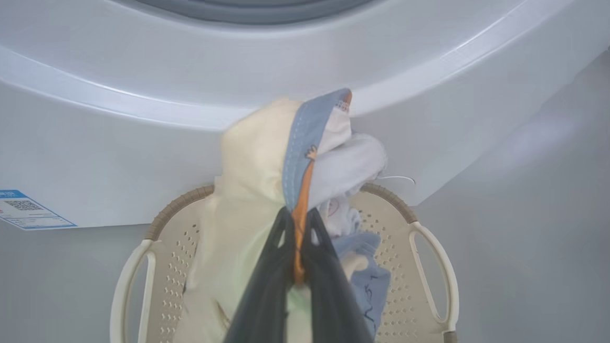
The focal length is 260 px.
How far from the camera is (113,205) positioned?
0.971 ft

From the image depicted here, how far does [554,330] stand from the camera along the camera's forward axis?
0.376 m

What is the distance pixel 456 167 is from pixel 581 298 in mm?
377

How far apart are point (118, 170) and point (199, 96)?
0.384 ft

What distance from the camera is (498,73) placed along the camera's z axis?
199 mm

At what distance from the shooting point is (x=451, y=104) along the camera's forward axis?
22.4 centimetres

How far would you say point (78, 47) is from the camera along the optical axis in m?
0.159

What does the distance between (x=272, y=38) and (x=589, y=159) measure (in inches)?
34.14

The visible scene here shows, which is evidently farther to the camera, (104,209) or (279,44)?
(104,209)

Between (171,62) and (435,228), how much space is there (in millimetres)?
457

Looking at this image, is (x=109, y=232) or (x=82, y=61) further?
(x=109, y=232)

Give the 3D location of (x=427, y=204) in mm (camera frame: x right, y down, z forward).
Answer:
(228, 63, 472)

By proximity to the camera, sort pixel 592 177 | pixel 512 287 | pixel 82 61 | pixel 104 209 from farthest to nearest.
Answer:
pixel 592 177 > pixel 512 287 > pixel 104 209 > pixel 82 61

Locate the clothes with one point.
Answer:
(253,167)

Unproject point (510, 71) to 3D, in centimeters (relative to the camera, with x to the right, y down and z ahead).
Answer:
(16.1, -7.9, 19.9)

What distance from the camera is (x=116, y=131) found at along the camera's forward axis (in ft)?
0.654

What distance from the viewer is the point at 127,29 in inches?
6.17

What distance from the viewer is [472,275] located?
40.9 cm
